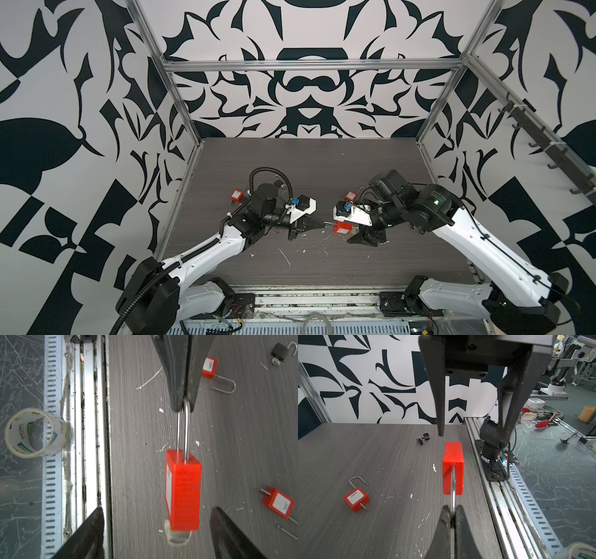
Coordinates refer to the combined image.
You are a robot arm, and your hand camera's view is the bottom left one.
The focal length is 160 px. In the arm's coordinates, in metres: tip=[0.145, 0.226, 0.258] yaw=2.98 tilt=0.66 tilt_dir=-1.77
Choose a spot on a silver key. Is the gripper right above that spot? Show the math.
Silver key: at (177, 535)
Where the gripper would land: (154, 472)
Error right in the picture ≈ 0.015 m
Error up in the picture ≈ -0.020 m
Picture right, in the arm's axes = (cos(yaw), sin(yaw)) = (cos(2.98), sin(2.98)) = (-0.987, 0.161)
Picture up, in the arm's axes = (-sin(yaw), cos(yaw)) = (-0.161, -0.987)
Move = error right · picture right + error up · picture up = 0.015 · (-0.987, 0.161) + (-0.020) · (-0.161, -0.987) = (-0.012, 0.022) m
Goal = tip + move = (0.145, 0.226) + (-0.012, 0.022) = (0.133, 0.248) m
Length of the move = √((-0.012)² + 0.022²) = 0.025 m
Lined up (within 0.02 m)? 0.025 ≥ 0.02, so no
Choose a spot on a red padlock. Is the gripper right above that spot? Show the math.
Red padlock: at (183, 491)
Where the gripper would land: (154, 472)
Error right in the picture ≈ 0.019 m
Error up in the picture ≈ 0.010 m (as if seen from straight overhead; perspective puts the point's pixel below the landing spot)
Picture right, in the arm's axes = (cos(yaw), sin(yaw)) = (cos(2.98), sin(2.98)) = (-0.987, 0.161)
Picture up, in the arm's axes = (-sin(yaw), cos(yaw)) = (-0.161, -0.987)
Move = error right · picture right + error up · picture up = 0.019 · (-0.987, 0.161) + 0.010 · (-0.161, -0.987) = (-0.020, -0.007) m
Goal = tip + move = (0.145, 0.226) + (-0.020, -0.007) = (0.125, 0.219) m
Length of the move = √((-0.020)² + (-0.007)²) = 0.021 m
Lined up (within 0.02 m)? 0.021 ≥ 0.02, so no
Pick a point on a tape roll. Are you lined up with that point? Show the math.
Tape roll: at (35, 432)
Where the gripper would land: (154, 472)
Error right in the picture ≈ -0.251 m
Error up in the picture ≈ 0.082 m
Picture right, in the arm's axes = (cos(yaw), sin(yaw)) = (cos(2.98), sin(2.98)) = (-0.987, 0.161)
Picture up, in the arm's axes = (-sin(yaw), cos(yaw)) = (-0.161, -0.987)
Move = error right · picture right + error up · picture up = -0.251 · (-0.987, 0.161) + 0.082 · (-0.161, -0.987) = (0.235, -0.121) m
Goal = tip + move = (0.145, 0.226) + (0.235, -0.121) = (0.380, 0.105) m
Length of the move = √(0.235² + (-0.121)²) = 0.264 m
Lined up (within 0.02 m)? 0.264 ≥ 0.02, so no
